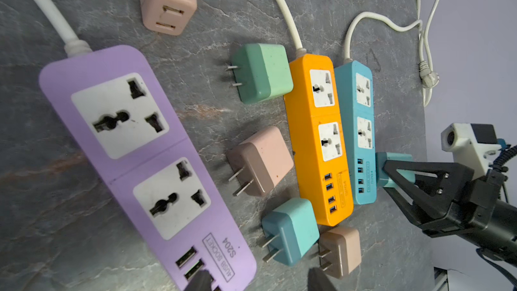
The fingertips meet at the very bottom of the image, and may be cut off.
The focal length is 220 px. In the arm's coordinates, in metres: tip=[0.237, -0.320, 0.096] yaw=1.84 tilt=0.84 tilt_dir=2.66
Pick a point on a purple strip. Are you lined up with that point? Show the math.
Purple strip: pixel (142, 155)
Spot straight below the gripper: (202, 254)
Gap right in the picture ~ -0.037 m
Gap up in the picture ~ 0.055 m
Picture right, in the arm's axes = (cos(yaw), sin(yaw)) = (cos(1.84), sin(1.84)) = (-0.266, 0.964)
Picture up, in the arm's axes = (-sin(yaw), cos(yaw)) = (-0.964, -0.266)
Move = gap right * picture right + gap up * picture up = -0.037 * (-0.266, 0.964) + 0.055 * (-0.964, -0.266) = (-0.043, -0.050) m
New position = tip + move = (0.237, -0.320) + (-0.043, -0.050) = (0.194, -0.370) m
Length of the move = sqrt((-0.043)**2 + (-0.050)**2) = 0.066 m
Lined up (within 0.02 m)? 0.066 >= 0.02, so no
